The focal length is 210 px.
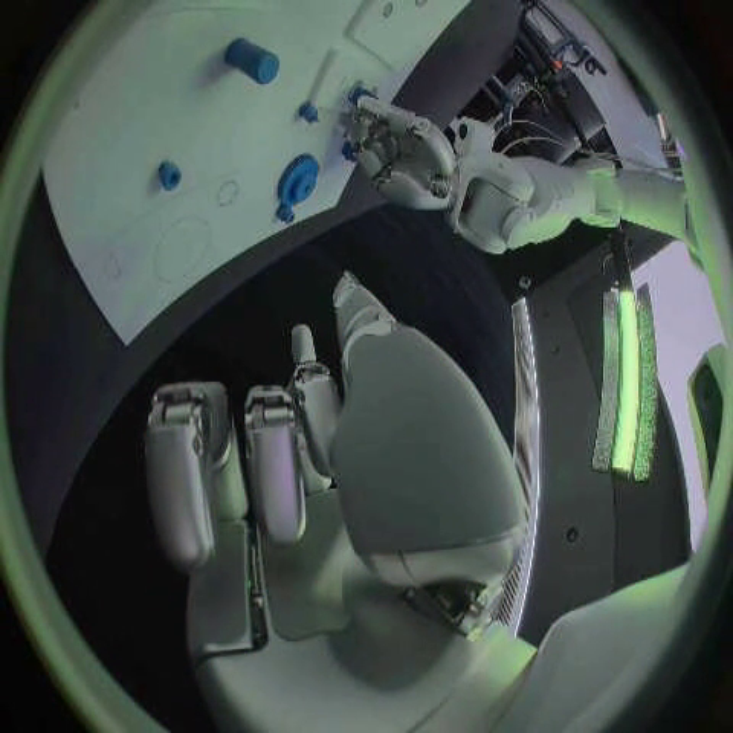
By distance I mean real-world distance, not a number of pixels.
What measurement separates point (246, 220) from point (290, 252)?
7.88 inches

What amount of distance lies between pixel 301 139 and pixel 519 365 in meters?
2.282

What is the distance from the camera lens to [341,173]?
0.291 m

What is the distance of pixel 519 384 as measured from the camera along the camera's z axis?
159.4 cm

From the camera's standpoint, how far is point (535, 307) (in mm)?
1982

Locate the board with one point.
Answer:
[138, 200]

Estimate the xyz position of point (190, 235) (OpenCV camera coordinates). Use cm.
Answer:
(-16.3, -9.9, 14.0)

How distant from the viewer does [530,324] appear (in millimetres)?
1902

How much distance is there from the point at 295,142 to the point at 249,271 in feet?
0.625

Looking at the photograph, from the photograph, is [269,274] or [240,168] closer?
[240,168]

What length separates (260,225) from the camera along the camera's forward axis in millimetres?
228

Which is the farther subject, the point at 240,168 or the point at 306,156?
the point at 306,156

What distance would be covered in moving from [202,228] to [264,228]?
0.350 feet

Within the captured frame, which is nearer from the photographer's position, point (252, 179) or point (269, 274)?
point (252, 179)

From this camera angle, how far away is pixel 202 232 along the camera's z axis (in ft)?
0.499

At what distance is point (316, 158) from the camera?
0.214m

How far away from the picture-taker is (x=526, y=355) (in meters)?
1.728

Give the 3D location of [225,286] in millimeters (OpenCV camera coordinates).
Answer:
(-212, -100, 271)
